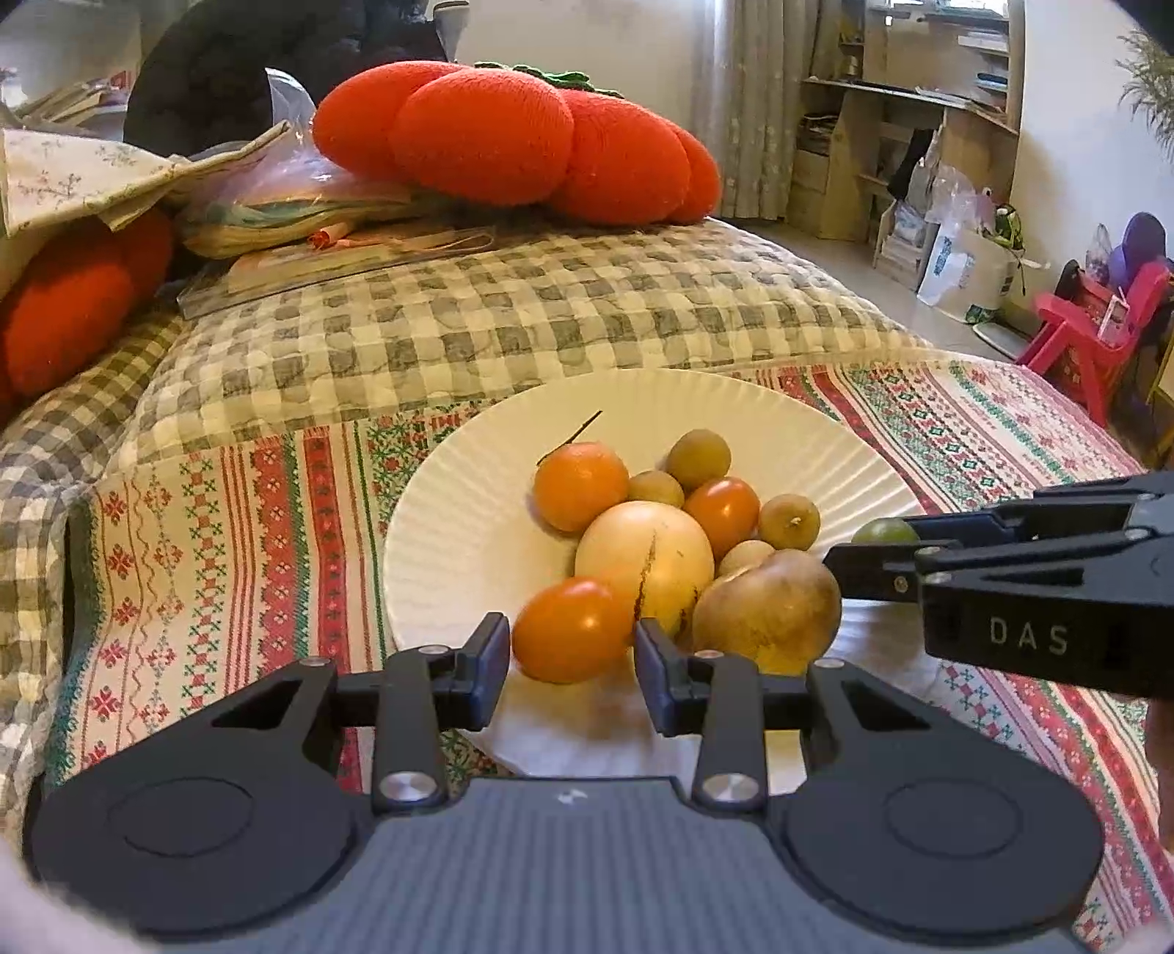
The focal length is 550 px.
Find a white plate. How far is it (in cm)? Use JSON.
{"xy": [467, 551], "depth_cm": 20.4}
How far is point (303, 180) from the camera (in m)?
0.393
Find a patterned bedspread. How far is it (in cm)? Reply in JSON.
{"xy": [536, 310], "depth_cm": 29.6}
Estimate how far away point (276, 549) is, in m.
0.243
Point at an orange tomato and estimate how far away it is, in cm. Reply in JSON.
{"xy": [723, 505], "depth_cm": 21.3}
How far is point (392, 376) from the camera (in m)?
0.268
